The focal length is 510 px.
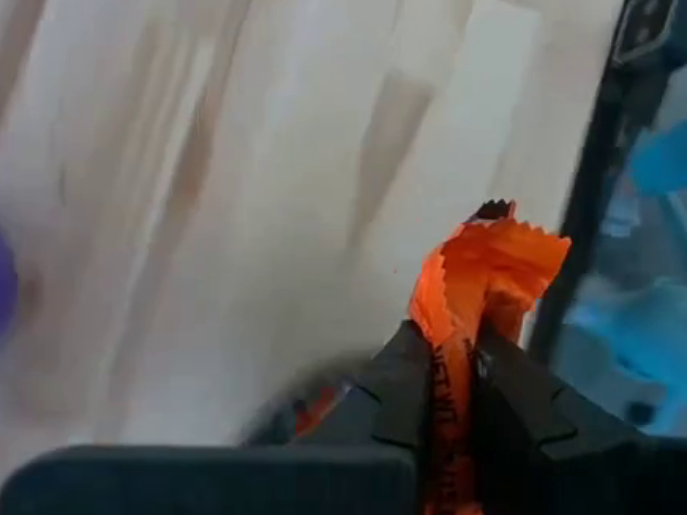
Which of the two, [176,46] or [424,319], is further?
[176,46]

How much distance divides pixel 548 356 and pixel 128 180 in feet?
0.885

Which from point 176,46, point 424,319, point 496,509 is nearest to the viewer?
point 496,509

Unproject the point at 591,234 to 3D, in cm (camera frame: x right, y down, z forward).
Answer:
(15.9, -1.5, 31.3)

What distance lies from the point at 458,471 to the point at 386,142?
24.4 cm

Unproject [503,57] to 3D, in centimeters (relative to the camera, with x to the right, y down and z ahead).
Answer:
(9.9, -12.4, 30.8)

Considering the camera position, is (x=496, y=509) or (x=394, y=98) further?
(x=394, y=98)

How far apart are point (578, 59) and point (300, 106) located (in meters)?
0.179

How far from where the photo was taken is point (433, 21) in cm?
30.4

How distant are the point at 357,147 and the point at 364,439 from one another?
0.257m

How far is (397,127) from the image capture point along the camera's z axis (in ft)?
0.998

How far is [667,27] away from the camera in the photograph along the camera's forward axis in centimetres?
26.0

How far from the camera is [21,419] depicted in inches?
11.53

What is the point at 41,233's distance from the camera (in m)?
0.291

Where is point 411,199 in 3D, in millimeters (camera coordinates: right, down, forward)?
(41, -35, 306)

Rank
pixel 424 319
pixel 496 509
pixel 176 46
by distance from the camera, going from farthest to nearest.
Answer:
pixel 176 46, pixel 424 319, pixel 496 509

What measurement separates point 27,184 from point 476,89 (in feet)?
0.844

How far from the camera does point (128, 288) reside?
295 millimetres

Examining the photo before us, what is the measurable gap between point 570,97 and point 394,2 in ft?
0.411

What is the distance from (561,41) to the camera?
31.0 centimetres

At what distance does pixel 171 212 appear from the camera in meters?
0.296

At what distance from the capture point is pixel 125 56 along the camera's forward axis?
292 millimetres

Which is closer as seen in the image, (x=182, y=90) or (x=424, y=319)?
(x=424, y=319)
